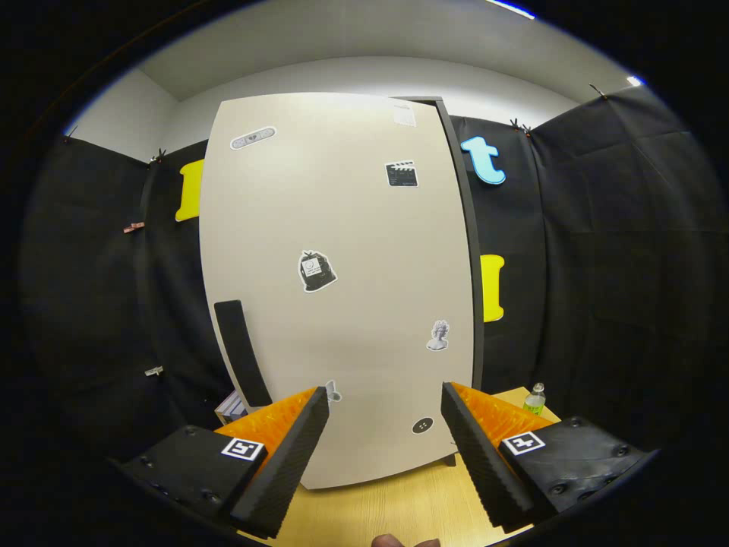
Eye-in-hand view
Question: Estimate the extra distance from the camera to the spot at (504, 160) compared with the spot at (592, 273). No need to be exact.
Answer: 19 centimeters

Question: Check whether the distance from the camera to the spot at (468, 225) exceeds 52 centimeters. (Y/N)
Answer: N

Question: Find the distance between the spot at (541, 188) and the camera. No need to be exact.
Answer: 79 centimeters

Question: closer to camera: the spot at (430, 466) or the spot at (200, 178)?
Answer: the spot at (430, 466)

